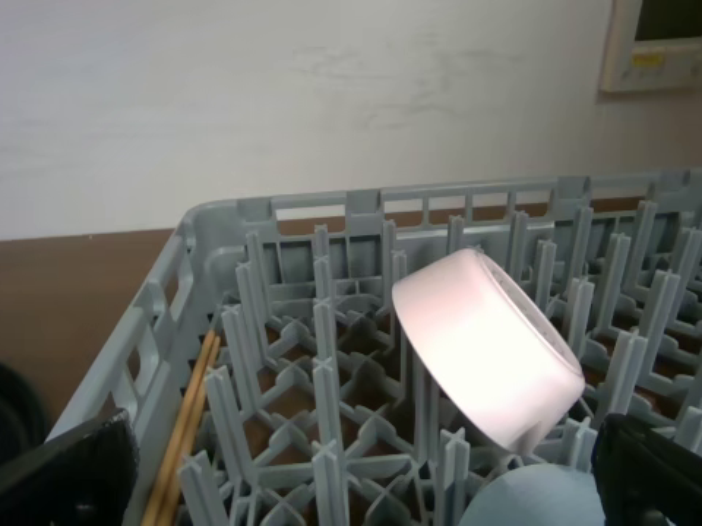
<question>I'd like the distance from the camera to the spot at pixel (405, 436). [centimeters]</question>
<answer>28.8 cm or so.</answer>
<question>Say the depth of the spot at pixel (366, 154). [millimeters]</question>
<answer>Maybe 600 mm.</answer>
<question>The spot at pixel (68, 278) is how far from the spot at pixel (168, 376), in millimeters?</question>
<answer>approx 313 mm</answer>
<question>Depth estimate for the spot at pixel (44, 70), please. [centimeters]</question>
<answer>Its depth is about 53.5 cm.</answer>
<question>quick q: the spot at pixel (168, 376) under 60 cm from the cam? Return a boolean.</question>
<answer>True</answer>
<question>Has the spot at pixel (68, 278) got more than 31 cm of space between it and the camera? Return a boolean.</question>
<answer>True</answer>
